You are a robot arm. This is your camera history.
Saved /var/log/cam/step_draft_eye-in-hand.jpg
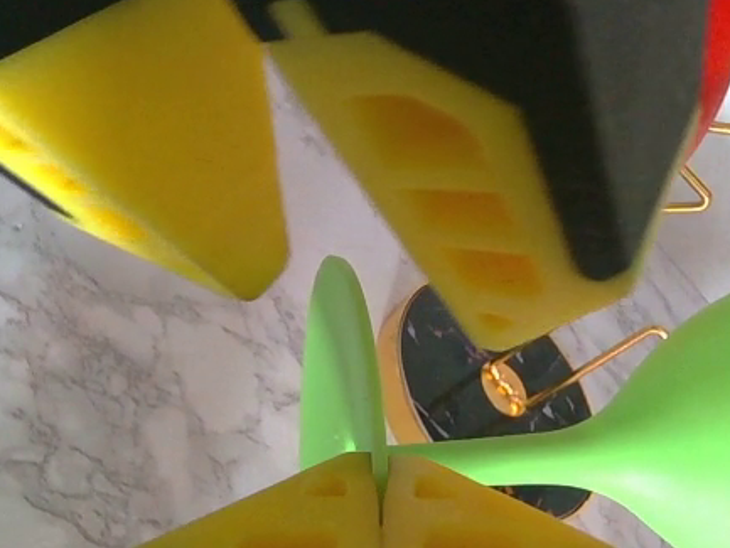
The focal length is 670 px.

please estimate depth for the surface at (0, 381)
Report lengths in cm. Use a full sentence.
Looking through the camera, the surface at (0, 381) is about 25.8 cm away.
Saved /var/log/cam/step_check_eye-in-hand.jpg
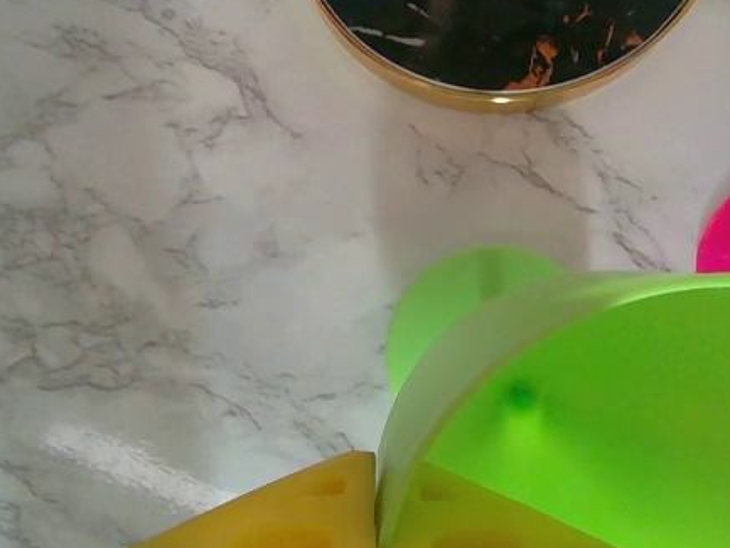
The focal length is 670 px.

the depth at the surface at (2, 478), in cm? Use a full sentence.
The surface at (2, 478) has a depth from the camera of 26.0 cm.
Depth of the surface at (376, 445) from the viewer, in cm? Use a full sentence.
The estimated depth of the surface at (376, 445) from the camera is 24.6 cm.
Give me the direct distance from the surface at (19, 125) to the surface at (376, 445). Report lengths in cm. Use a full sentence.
The 3D distance between the surface at (19, 125) and the surface at (376, 445) comes to 18.7 cm.
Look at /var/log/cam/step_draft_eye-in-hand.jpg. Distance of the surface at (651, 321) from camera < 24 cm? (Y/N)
N
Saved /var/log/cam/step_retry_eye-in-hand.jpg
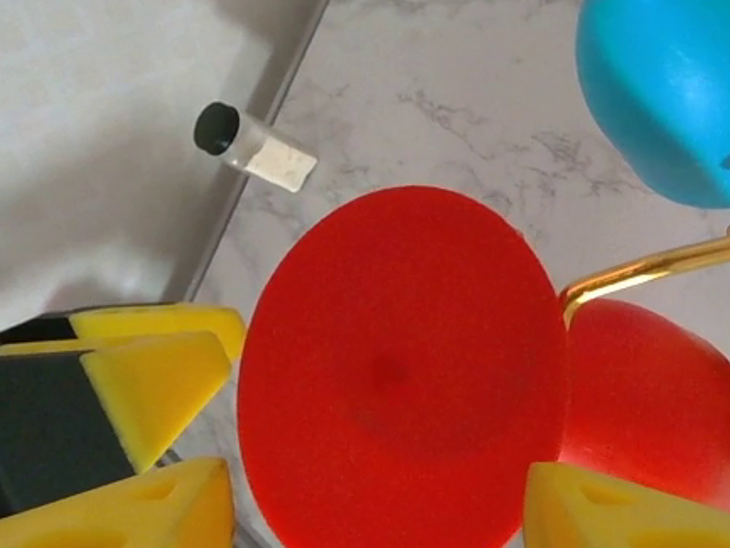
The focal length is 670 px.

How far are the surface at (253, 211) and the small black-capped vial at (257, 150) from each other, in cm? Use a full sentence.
The estimated distance from the small black-capped vial at (257, 150) to the surface at (253, 211) is 10.3 cm.
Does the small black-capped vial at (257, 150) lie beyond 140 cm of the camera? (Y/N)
N
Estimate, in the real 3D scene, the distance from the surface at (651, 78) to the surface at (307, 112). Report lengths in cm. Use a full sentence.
The real-world distance between the surface at (651, 78) and the surface at (307, 112) is approximately 46.8 cm.
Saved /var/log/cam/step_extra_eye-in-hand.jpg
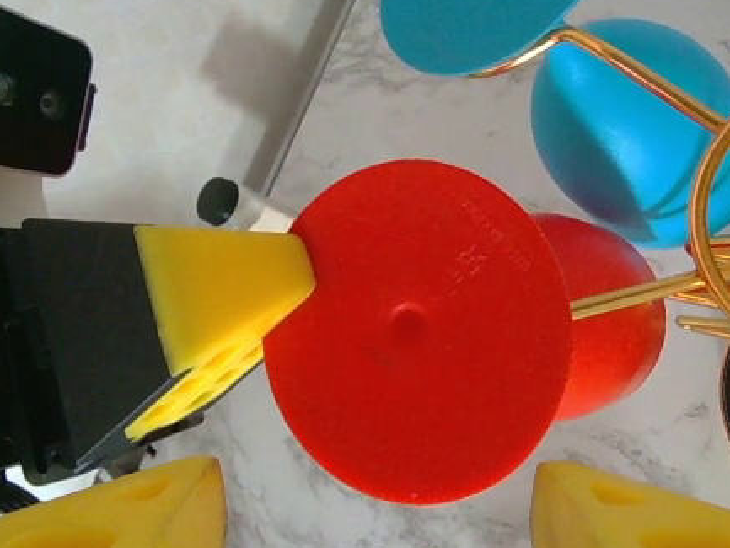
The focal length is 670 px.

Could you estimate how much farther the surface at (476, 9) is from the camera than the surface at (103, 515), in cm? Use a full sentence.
Relative to the camera, the surface at (476, 9) is deeper than the surface at (103, 515) by 10.5 cm.
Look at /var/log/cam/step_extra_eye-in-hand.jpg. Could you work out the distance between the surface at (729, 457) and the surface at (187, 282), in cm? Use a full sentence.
The estimated distance from the surface at (187, 282) to the surface at (729, 457) is 35.6 cm.
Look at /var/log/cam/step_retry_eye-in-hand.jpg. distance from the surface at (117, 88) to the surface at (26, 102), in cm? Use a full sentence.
A string stretched from the surface at (117, 88) to the surface at (26, 102) would measure 8.2 cm.
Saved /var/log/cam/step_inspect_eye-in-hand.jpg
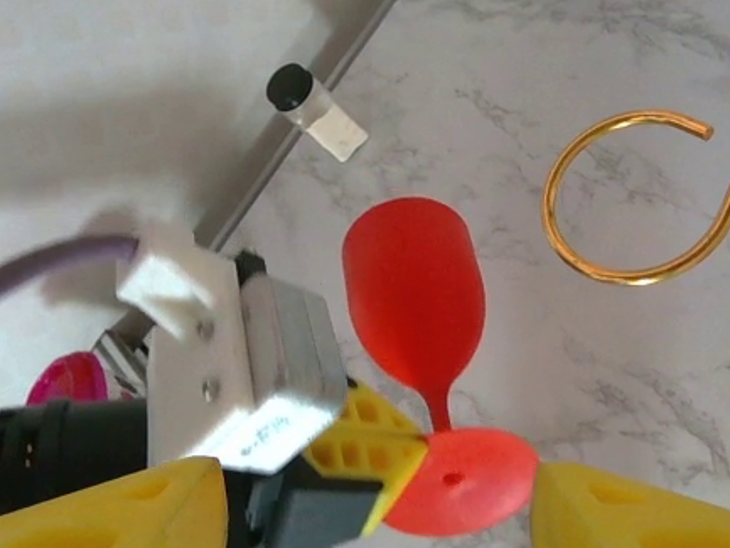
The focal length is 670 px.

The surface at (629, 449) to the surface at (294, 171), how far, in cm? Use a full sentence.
The 3D distance between the surface at (629, 449) and the surface at (294, 171) comes to 41.6 cm.
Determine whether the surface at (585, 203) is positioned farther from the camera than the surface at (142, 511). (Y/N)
Y
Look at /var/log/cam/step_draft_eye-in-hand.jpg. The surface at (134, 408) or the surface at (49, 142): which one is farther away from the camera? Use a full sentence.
Between the surface at (134, 408) and the surface at (49, 142), the object deeper in the scene is the surface at (134, 408).
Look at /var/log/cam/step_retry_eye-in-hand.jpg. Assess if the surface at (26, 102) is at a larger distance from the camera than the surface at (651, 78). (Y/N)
Y
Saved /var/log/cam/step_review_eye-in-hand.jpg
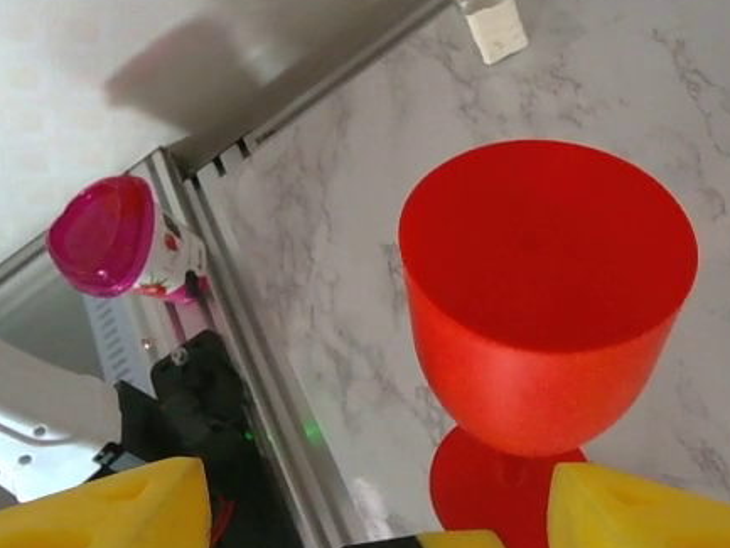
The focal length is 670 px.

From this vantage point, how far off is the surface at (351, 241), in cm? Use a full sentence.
Measured from the camera, the surface at (351, 241) is 54.2 cm away.
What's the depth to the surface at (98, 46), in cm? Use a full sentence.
The depth at the surface at (98, 46) is 54.3 cm.
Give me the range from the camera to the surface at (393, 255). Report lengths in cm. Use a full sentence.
The camera is separated from the surface at (393, 255) by 52.2 cm.
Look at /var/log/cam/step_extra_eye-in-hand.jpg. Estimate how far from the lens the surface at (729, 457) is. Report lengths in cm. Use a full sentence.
The camera is separated from the surface at (729, 457) by 38.1 cm.
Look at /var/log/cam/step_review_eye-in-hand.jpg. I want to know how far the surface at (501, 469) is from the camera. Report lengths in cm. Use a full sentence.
The depth at the surface at (501, 469) is 29.0 cm.
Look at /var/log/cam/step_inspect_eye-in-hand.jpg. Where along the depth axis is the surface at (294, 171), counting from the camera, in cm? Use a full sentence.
The depth of the surface at (294, 171) is 68.7 cm.
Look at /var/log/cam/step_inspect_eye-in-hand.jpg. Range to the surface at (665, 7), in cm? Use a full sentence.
The distance from the camera to the surface at (665, 7) is 52.8 cm.
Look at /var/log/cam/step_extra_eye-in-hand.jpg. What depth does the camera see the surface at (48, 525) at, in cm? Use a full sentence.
The surface at (48, 525) sits 7.4 cm from the camera.
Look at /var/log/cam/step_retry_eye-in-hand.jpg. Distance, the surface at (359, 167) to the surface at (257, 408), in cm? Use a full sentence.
The real-world distance between the surface at (359, 167) and the surface at (257, 408) is approximately 44.6 cm.
